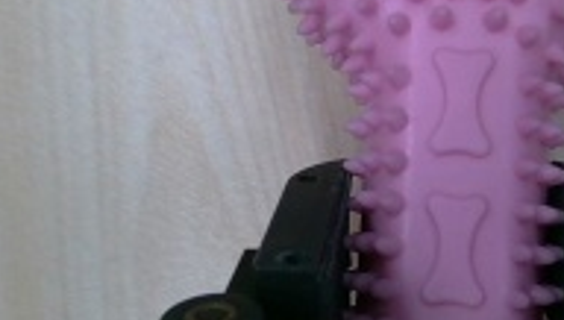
**Range to the pink spiked bone toy near (x=465, y=177)? Reply in plain English.**
72 mm from the camera.

**distance from camera to the spot at (x=89, y=154)? Reply in plain English.**
The depth is 131 mm.

**The spot at (x=330, y=245) is how far from the camera? Reply in plain English.**
Roughly 75 mm.

**Compute the depth of the spot at (x=412, y=124) in camera coordinates. Reply in plain English.**
Around 75 mm.

**Next, the distance between the pink spiked bone toy near (x=465, y=177) and the spot at (x=412, y=124). Reply in plain English.**
~9 mm

**Along the viewing direction, how far away is the spot at (x=77, y=259)? Reply in plain English.**
About 130 mm from the camera.

**need distance the spot at (x=330, y=245) to the spot at (x=227, y=98)
Reply in plain English.**
I'd say 58 mm.

